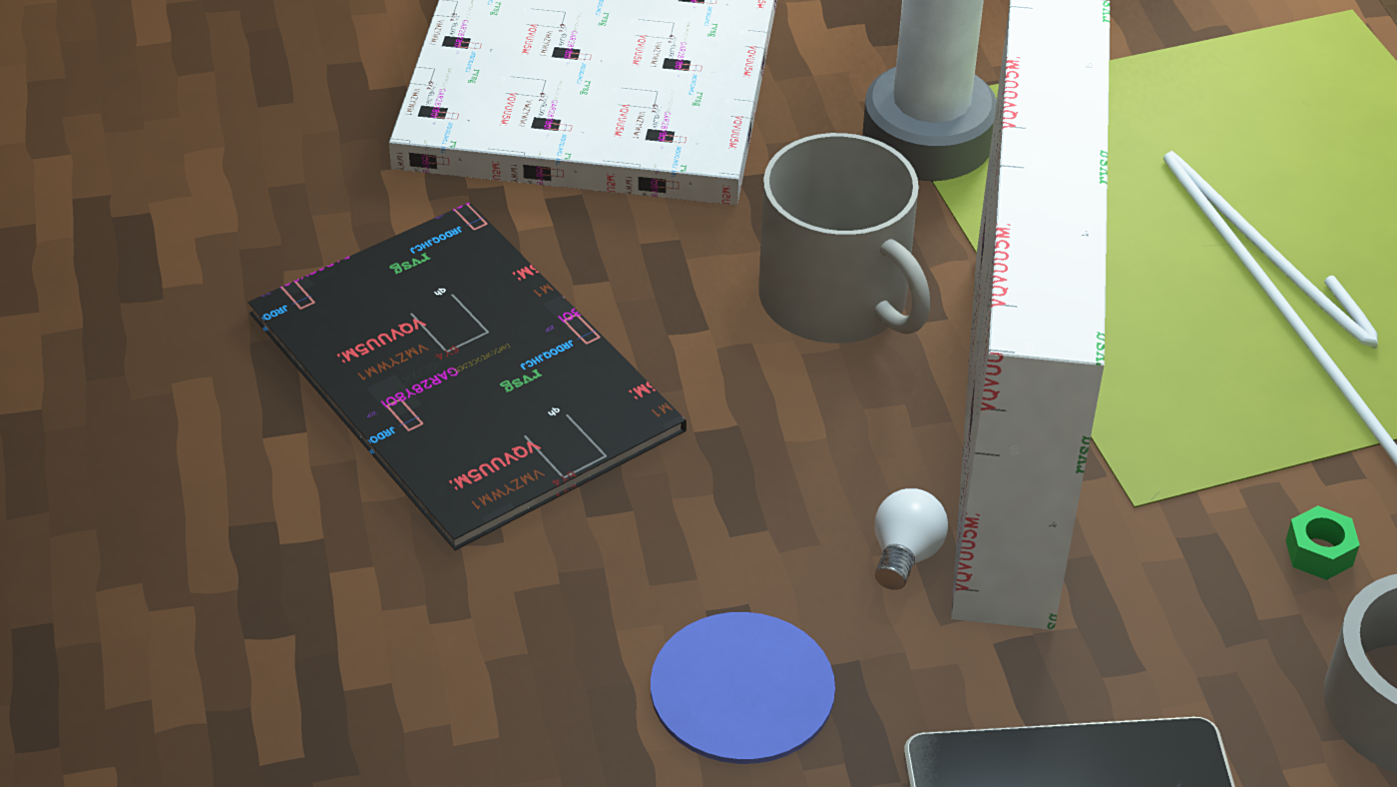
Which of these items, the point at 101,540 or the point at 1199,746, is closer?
the point at 1199,746

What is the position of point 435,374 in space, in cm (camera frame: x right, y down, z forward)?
(-14.5, -1.1, 138.6)

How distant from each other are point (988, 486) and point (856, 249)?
0.213m

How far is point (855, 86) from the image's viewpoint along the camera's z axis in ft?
5.198

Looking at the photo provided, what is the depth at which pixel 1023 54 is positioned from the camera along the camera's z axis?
1.297m

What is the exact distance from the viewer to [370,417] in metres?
1.361

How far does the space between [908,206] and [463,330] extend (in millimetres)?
259

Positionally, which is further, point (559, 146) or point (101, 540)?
point (559, 146)

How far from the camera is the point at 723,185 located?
149.2 cm

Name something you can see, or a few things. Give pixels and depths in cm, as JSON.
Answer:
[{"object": "box", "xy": [1035, 315], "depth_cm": 116.1}, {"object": "mug", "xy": [833, 265], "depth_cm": 137.9}]

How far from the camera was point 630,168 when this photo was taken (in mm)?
1492

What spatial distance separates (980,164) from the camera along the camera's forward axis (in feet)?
4.995

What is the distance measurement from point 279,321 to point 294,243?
76 mm

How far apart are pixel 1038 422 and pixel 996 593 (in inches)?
4.94

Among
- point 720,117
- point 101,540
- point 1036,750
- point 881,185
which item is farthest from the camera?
point 720,117

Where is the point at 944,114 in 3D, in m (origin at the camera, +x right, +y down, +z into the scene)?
(0.147, -0.167, 1.500)

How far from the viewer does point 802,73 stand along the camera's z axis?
1.592m

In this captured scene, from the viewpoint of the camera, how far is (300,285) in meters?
1.434
